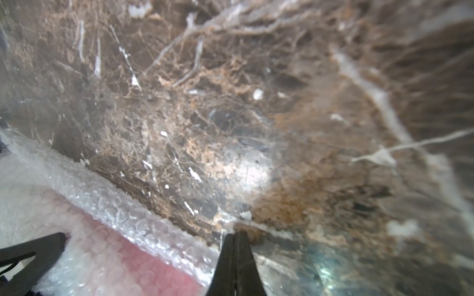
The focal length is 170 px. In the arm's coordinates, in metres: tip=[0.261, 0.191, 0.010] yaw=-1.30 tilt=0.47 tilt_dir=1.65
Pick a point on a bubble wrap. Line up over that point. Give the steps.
Bubble wrap: pixel (111, 207)
Where the gripper would land: (239, 238)
Error right in the image ≈ -0.117 m
Error up in the image ≈ -0.016 m, after correcting for the viewing angle (in raw pixels, the point is above the landing spot)
Image right, in the arm's axes = (cos(yaw), sin(yaw)) = (cos(-1.30), sin(-1.30)) = (0.267, -0.964)
Image up, in the arm's axes = (-sin(yaw), cos(yaw)) = (0.964, 0.267)
Move = error right · image right + error up · image up = -0.117 · (0.267, -0.964) + (-0.016) · (0.964, 0.267) = (-0.047, 0.109) m
Goal = tip + move = (0.261, 0.191) + (-0.047, 0.109) = (0.214, 0.300) m
Distance to move = √((-0.047)² + 0.109²) = 0.119 m
Lined up before moving (within 0.02 m)? 0.119 ≥ 0.02, so no
